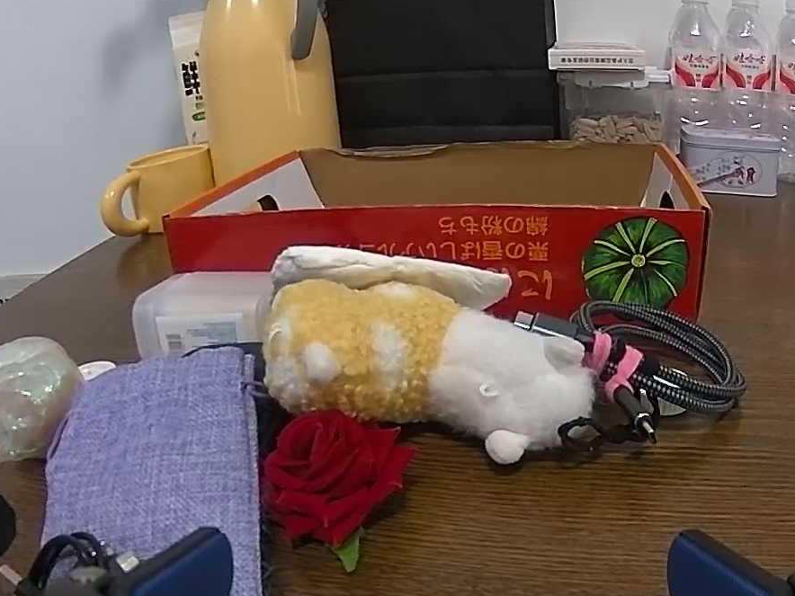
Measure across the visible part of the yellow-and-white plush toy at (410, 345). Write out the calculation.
Real span ≈ 13.0 cm
Opposite edges: (269, 310), (593, 391)
Span in the image = √((593 − 269)² + (391 − 310)²) = 334 px
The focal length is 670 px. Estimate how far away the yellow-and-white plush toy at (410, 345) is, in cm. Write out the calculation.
Depth = focal length × real span / span in the image = 670 × 13.0 / 334 = 26.1 cm
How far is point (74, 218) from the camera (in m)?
1.027
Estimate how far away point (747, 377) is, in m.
0.324
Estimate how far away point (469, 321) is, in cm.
28.0
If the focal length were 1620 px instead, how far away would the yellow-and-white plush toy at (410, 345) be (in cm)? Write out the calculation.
Depth = focal length × real span / span in the image = 1620 × 13.0 / 334 = 63.1 cm
